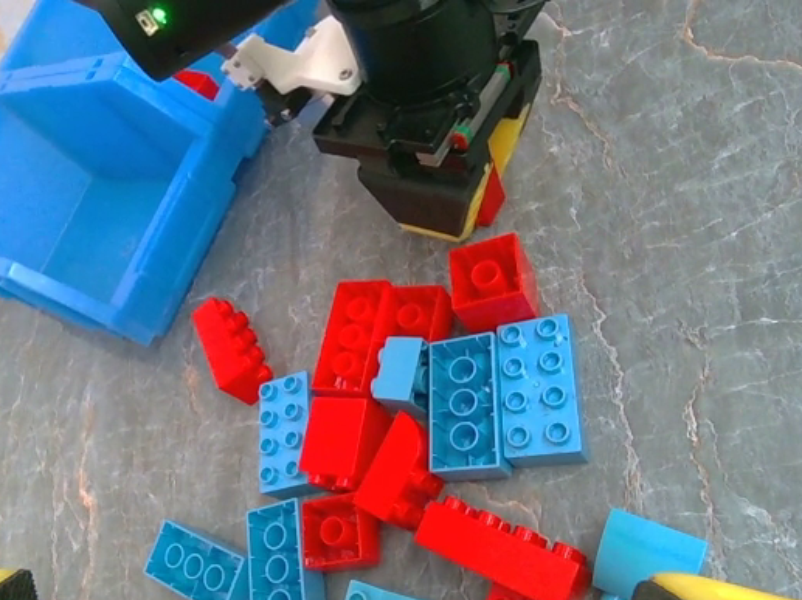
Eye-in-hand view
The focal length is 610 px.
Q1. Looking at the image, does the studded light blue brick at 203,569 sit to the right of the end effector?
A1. nope

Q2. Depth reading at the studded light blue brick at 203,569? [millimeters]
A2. around 316mm

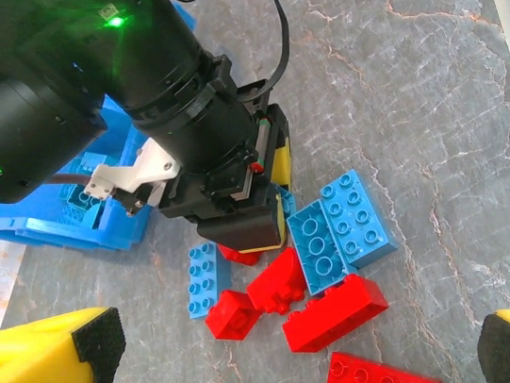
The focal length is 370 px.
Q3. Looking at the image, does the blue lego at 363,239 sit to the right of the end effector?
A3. yep

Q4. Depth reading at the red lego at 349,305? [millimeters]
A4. around 227mm

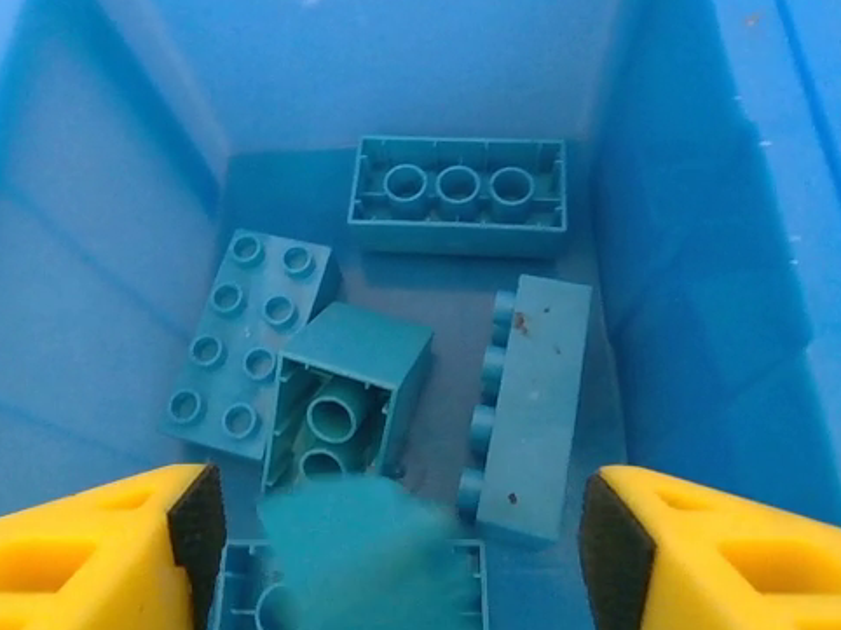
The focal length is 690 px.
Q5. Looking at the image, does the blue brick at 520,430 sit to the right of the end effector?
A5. yep

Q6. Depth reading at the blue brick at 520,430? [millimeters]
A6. around 164mm

